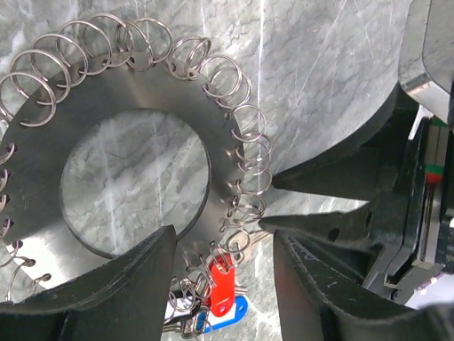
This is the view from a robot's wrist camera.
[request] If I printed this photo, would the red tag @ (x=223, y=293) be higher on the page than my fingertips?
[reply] no
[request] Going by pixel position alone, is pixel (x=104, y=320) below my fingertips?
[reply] yes
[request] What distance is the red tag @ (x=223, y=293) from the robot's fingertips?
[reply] 12 cm
